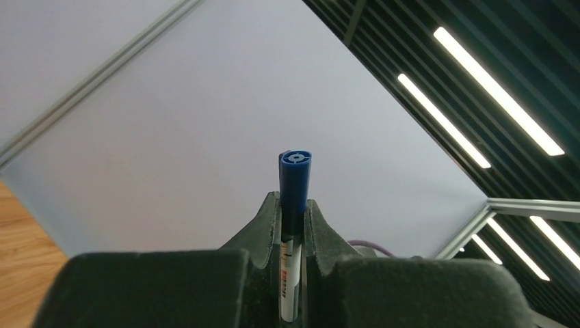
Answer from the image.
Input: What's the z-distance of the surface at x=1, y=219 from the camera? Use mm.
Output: ~652 millimetres.
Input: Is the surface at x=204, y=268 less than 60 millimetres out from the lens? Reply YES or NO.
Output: YES.
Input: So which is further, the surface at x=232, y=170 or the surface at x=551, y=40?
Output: The surface at x=551, y=40.
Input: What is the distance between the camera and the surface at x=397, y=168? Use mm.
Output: ~818 millimetres.
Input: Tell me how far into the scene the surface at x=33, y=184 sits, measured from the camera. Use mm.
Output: ~810 millimetres.
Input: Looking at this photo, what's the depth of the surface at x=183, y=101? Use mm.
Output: ~836 millimetres.
